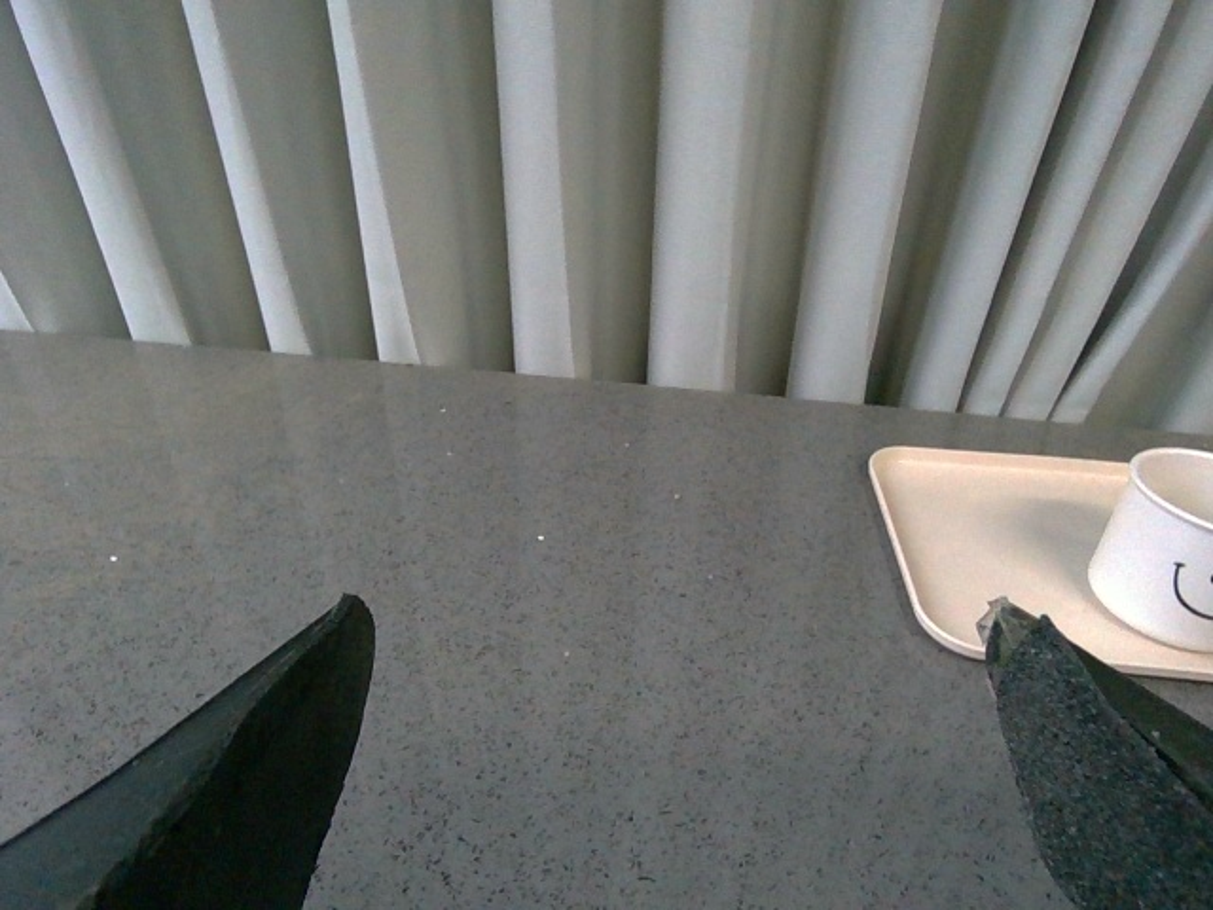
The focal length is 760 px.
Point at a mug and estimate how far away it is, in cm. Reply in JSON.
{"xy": [1160, 543], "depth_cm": 39.7}
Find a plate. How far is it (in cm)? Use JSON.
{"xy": [977, 533], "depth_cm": 51.8}
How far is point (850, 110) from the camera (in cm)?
55.7
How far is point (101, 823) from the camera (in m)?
0.062
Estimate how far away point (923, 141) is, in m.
0.577
